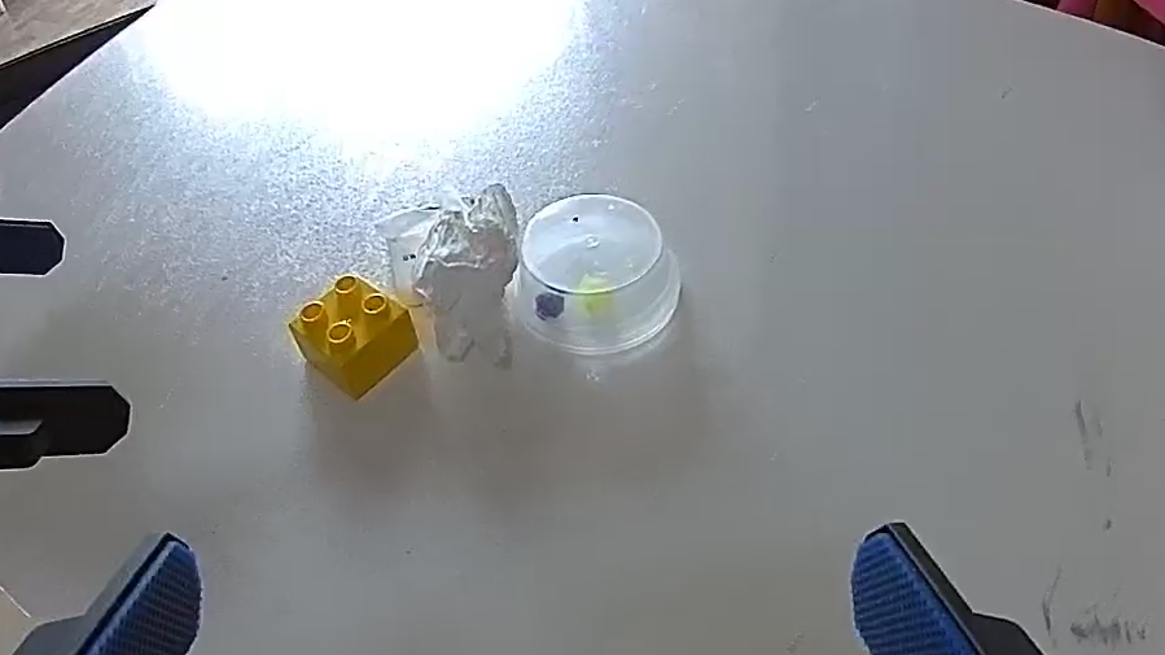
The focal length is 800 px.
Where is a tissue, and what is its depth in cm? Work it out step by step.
Location: (467, 257)
Opposite edges: (457, 360), (470, 196)
Apparent span = √((470 − 457)² + (360 − 196)²) = 165 px
Real span ≈ 5.7 cm
Distance from the camera = focal length × real span / apparent span = 800 × 5.7 / 165 = 27.6 cm
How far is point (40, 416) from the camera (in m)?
0.15
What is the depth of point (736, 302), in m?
0.28
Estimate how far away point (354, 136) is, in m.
0.37
